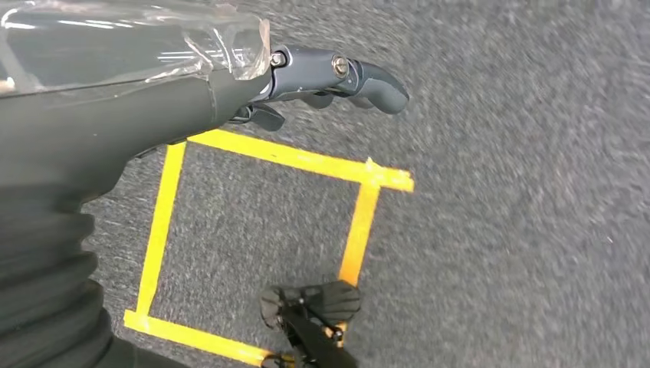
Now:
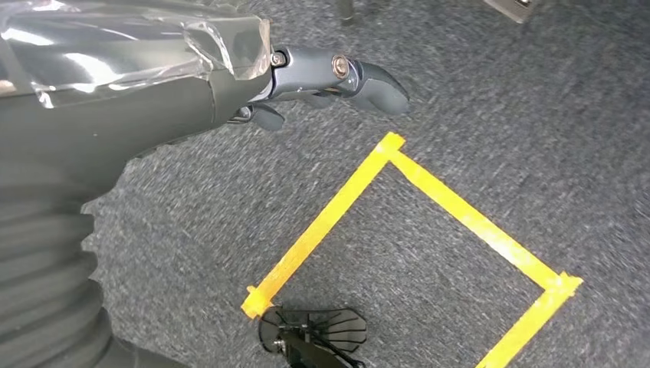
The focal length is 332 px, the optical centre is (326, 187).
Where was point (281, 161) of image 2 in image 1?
hidden
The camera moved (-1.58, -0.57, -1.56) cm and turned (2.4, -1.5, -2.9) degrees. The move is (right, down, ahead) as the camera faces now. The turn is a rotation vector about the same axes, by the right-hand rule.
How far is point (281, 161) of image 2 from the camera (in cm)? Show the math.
In image 1: hidden, so can't triangulate
Estimated depth ≈ 66.8 cm
